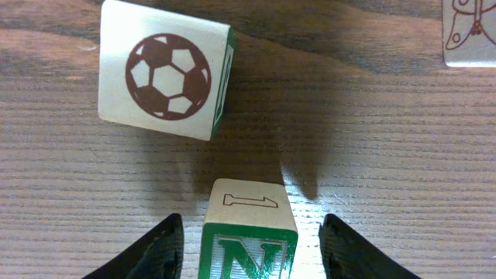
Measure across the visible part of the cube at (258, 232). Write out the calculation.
Physical span: about 2.8 cm
Edges: (203, 228), (296, 235)
Span in pixels = sqrt((296 - 203)^2 + (235 - 228)^2) = 93 px
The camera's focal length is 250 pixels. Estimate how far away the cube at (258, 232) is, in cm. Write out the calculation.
Distance from the camera = focal length * physical span / span in pixels = 250 * 2.8 / 93 = 7.5 cm
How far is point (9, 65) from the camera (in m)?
0.09
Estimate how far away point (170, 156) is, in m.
0.10
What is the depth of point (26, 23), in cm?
8.7
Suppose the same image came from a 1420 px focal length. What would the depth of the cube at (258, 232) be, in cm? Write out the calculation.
Distance from the camera = focal length * physical span / span in pixels = 1420 * 2.8 / 93 = 42.8 cm
